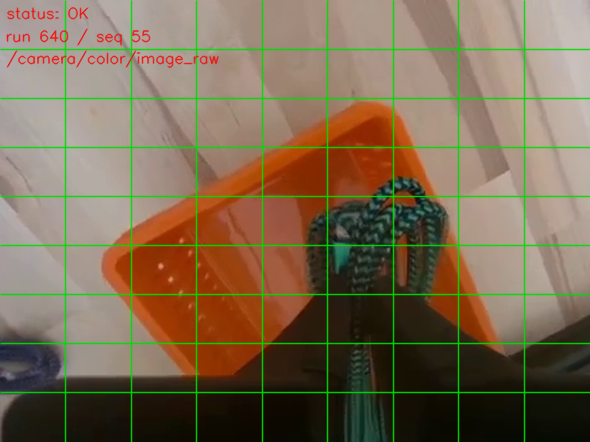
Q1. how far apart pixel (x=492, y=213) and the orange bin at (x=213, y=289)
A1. roughly 15.8 cm

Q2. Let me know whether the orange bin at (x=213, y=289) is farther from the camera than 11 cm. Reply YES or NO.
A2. YES

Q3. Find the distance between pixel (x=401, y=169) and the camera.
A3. The camera is 14.7 cm from pixel (x=401, y=169).

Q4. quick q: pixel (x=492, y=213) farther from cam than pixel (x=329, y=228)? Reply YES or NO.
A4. YES

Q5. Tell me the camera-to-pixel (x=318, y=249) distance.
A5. Somewhere near 12.0 cm.

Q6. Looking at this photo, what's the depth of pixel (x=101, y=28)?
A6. The depth is 18.5 cm.

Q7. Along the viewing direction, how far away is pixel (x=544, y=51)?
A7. Maybe 19.7 cm.

